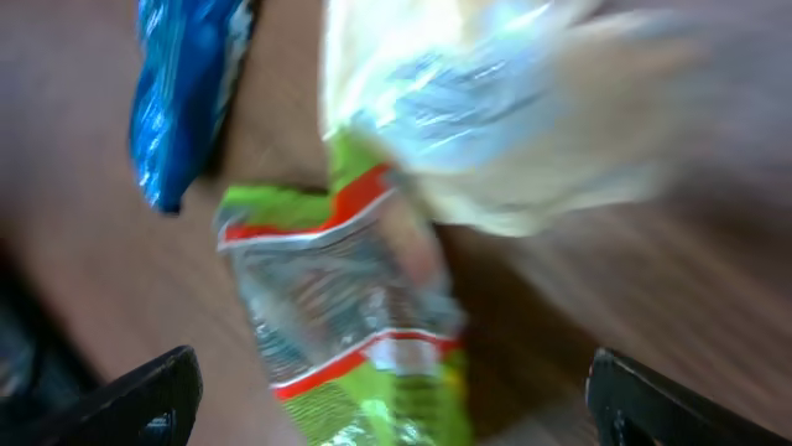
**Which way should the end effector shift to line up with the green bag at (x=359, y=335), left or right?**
From what I can see, left.

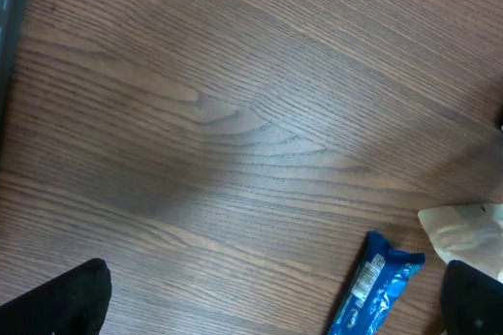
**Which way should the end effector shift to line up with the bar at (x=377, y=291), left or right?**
From what I can see, right.

